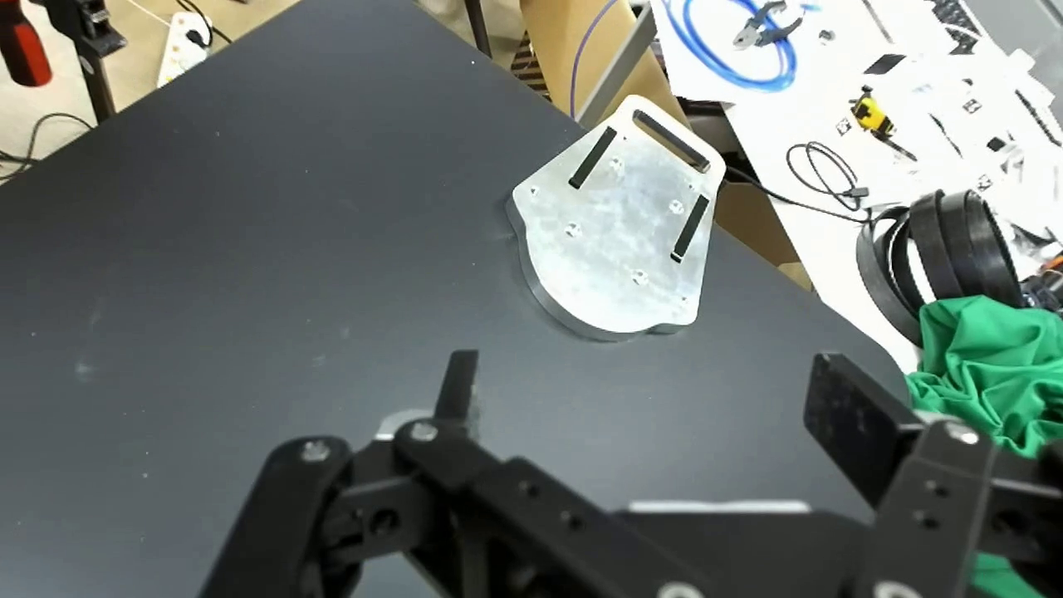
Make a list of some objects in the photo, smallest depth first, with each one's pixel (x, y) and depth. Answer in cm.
- red screwdriver: [22, 51]; 45.0 cm
- silver metal plate: [613, 232]; 52.8 cm
- green cloth: [991, 365]; 61.7 cm
- black belt roll: [962, 251]; 66.4 cm
- cardboard box: [744, 211]; 74.4 cm
- black cable: [849, 198]; 76.4 cm
- blue cable coil: [687, 31]; 79.4 cm
- metal pliers: [751, 34]; 83.0 cm
- yellow tool: [865, 110]; 86.2 cm
- white power strip: [180, 55]; 127.8 cm

